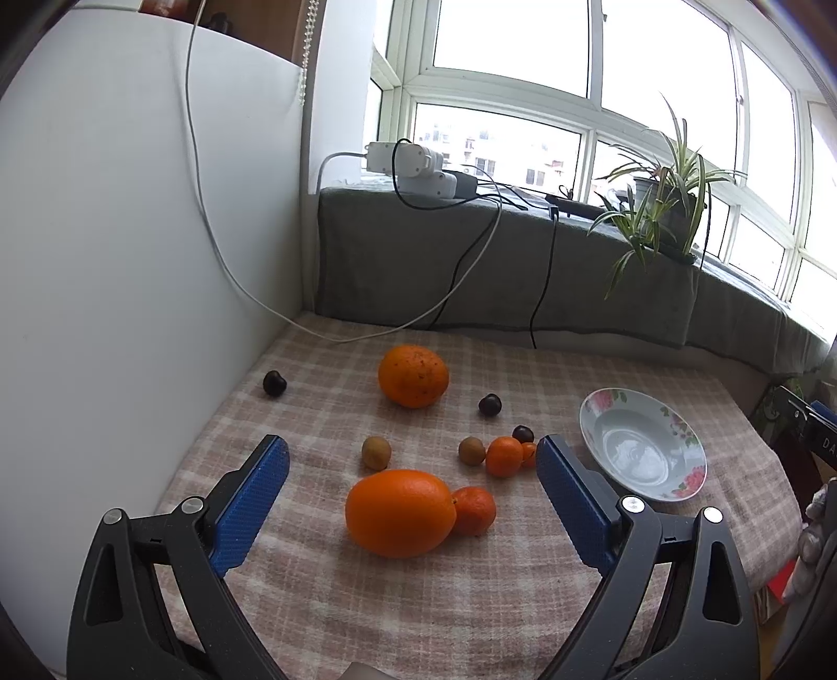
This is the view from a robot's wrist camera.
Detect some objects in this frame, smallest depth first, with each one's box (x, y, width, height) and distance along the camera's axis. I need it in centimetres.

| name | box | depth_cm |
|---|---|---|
| large orange fruit | [345, 470, 111, 88] | 17.7 |
| large orange fruit | [453, 486, 43, 50] | 20.9 |
| large orange fruit | [485, 436, 39, 42] | 25.9 |
| brown longan fruit | [361, 436, 31, 35] | 26.2 |
| brown longan fruit | [458, 437, 28, 30] | 27.9 |
| dark cherry | [512, 425, 23, 19] | 29.9 |
| white floral plate | [579, 388, 128, 114] | 30.1 |
| green potted plant | [588, 167, 89, 132] | 30.9 |
| large orange fruit | [378, 345, 71, 64] | 31.9 |
| dark cherry | [262, 370, 25, 28] | 32.9 |
| dark cherry | [478, 393, 24, 24] | 33.6 |
| black power adapter | [444, 170, 34, 29] | 44.0 |

